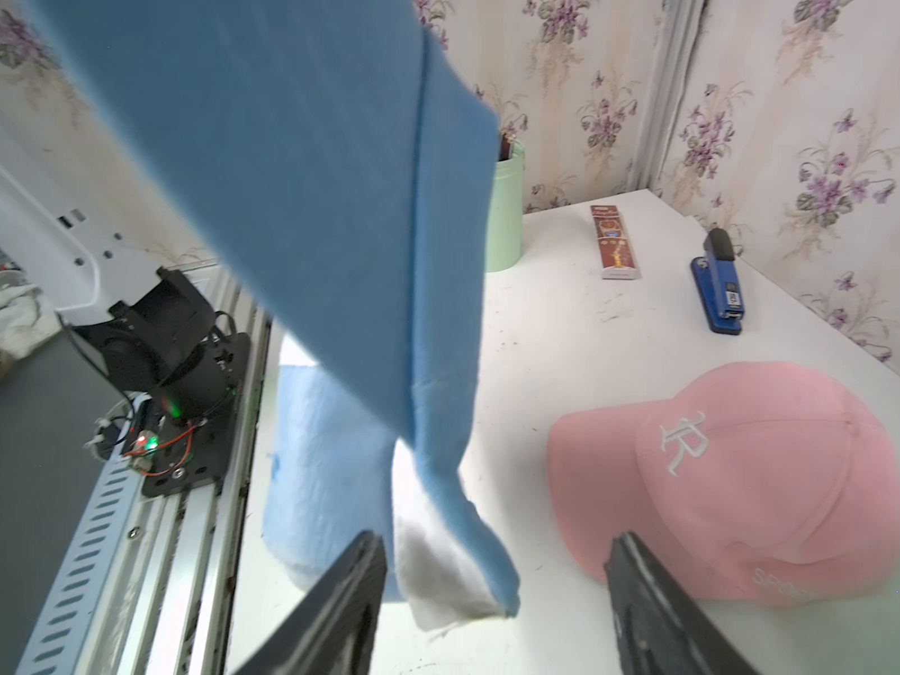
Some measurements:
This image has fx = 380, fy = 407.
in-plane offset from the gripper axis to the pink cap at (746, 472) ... 0.18 metres right / 0.11 metres down.
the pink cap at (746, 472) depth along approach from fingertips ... 0.14 metres.
